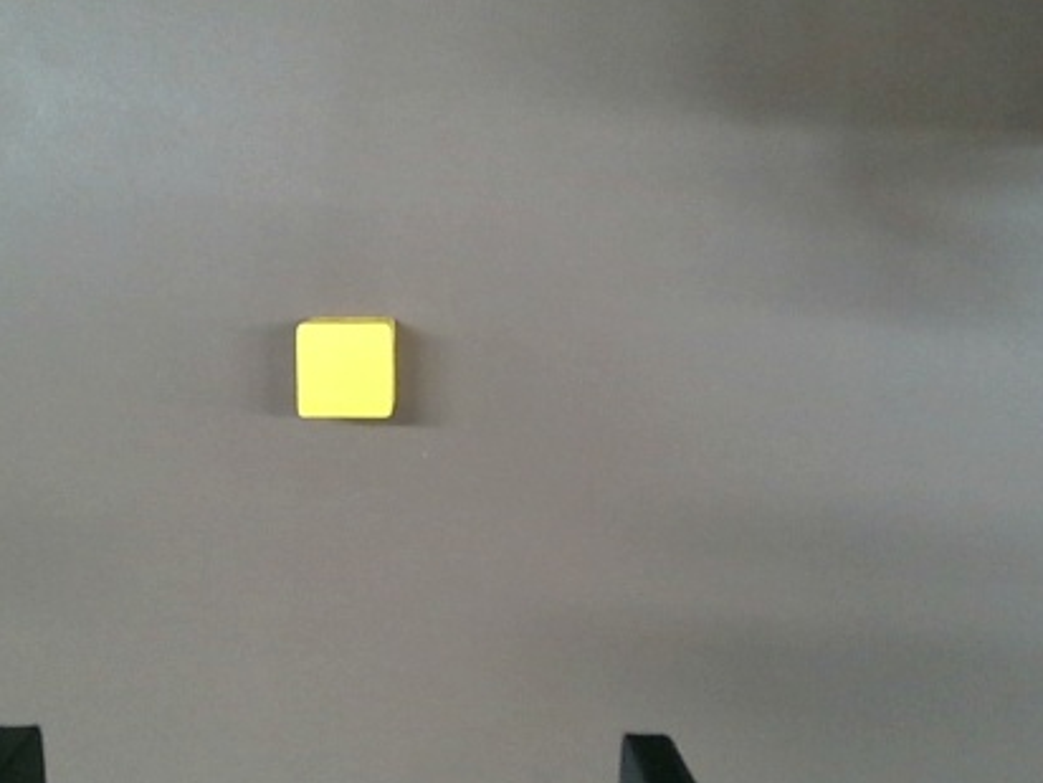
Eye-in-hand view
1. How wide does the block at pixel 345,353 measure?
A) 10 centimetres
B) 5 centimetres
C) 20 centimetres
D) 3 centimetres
B
